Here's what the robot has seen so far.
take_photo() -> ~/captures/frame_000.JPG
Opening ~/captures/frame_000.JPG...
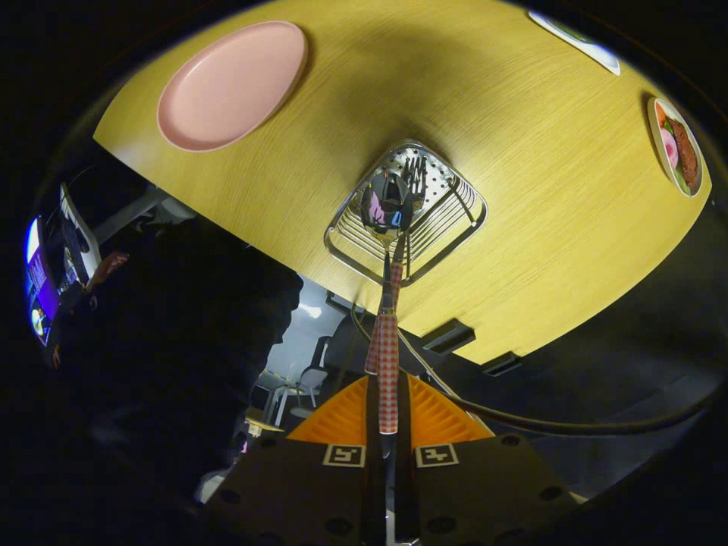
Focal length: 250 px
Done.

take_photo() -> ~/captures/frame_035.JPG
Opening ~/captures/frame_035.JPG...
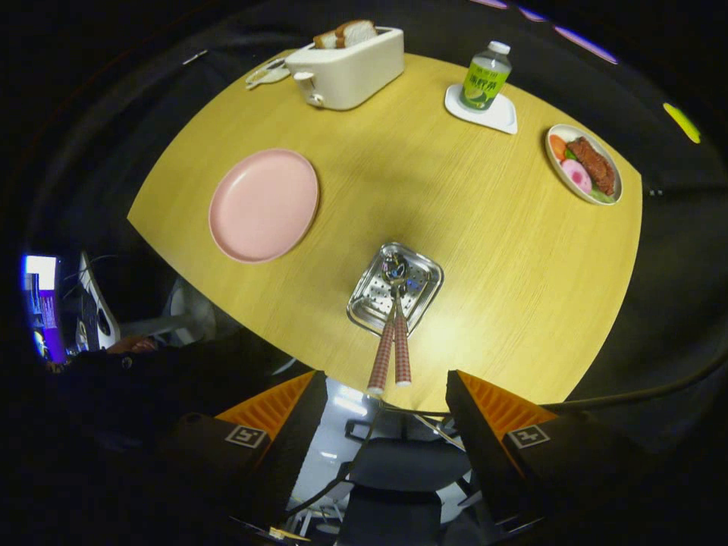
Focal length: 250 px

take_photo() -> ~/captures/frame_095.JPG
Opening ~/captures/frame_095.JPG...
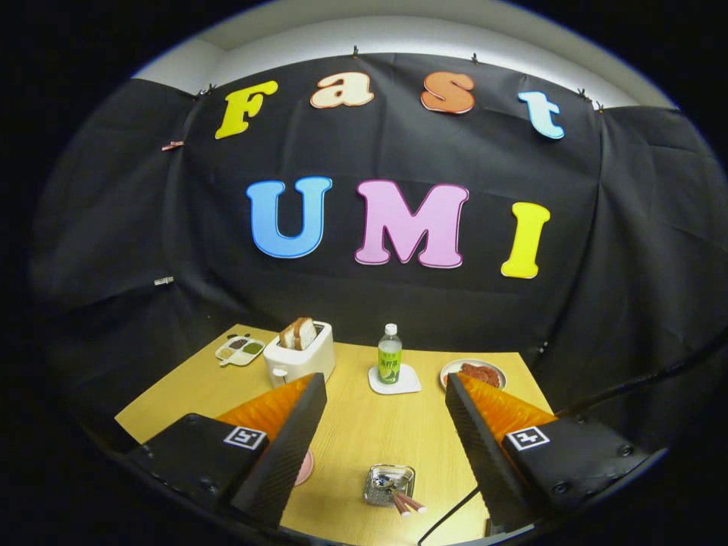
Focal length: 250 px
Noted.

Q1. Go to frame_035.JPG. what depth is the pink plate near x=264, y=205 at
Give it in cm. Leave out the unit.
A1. 37.2

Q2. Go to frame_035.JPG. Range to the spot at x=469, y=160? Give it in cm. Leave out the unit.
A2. 32.2

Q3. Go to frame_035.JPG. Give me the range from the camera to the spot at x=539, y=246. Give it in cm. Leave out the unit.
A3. 29.9

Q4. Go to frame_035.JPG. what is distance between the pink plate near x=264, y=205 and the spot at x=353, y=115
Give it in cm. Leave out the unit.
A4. 24.1

